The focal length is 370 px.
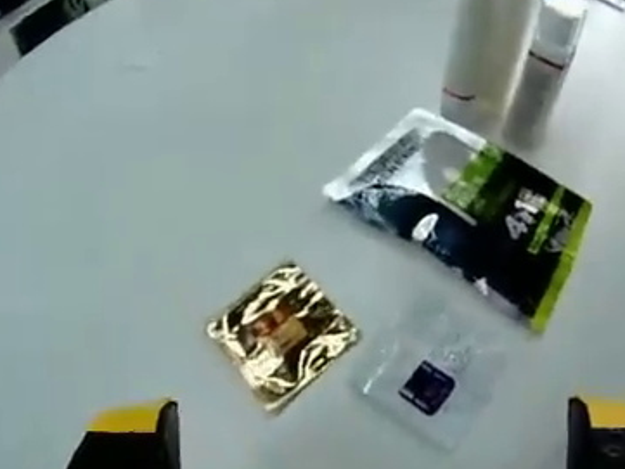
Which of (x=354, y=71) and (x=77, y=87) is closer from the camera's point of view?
(x=354, y=71)

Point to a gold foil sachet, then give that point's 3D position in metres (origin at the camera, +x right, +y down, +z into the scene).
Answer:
(281,334), at (-0.017, 0.053, 0.188)

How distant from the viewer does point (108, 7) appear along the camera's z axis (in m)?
0.648

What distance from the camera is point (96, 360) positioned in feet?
0.617

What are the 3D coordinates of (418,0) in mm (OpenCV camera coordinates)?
(142, -347, 444)

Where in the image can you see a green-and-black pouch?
(475, 212)

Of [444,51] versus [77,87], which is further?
[77,87]

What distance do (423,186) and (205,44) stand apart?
1.112ft

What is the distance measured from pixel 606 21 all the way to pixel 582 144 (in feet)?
1.745

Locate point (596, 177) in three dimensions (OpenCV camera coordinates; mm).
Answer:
(227, -50, 229)

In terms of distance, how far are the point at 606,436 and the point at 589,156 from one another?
0.271 meters

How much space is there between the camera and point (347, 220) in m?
0.225

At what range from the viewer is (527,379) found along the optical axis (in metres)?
0.157

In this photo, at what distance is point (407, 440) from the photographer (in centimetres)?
15.1

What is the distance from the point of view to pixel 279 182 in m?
0.249

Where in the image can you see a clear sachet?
(433,374)

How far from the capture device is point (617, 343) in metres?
0.156

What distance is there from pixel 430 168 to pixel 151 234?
0.645ft

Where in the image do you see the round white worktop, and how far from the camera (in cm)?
(120,168), 28.0 cm

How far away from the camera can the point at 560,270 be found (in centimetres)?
18.8

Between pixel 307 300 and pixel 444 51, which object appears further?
pixel 444 51
